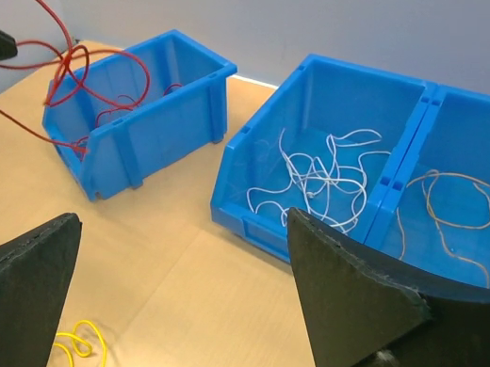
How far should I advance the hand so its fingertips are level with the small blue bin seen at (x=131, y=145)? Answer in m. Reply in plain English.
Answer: 0.228 m or so.
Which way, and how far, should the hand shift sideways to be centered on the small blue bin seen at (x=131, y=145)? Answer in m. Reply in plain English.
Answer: Around 0.069 m left.
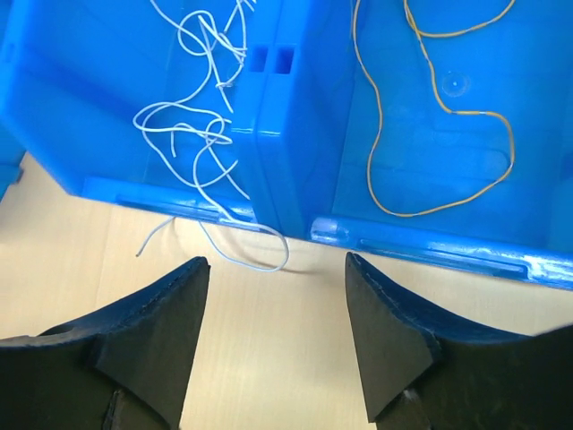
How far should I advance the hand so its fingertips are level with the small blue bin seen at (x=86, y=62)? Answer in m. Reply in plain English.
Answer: 0.130 m or so.
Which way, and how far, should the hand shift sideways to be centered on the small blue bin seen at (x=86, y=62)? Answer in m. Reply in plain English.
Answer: Around 0.118 m left.
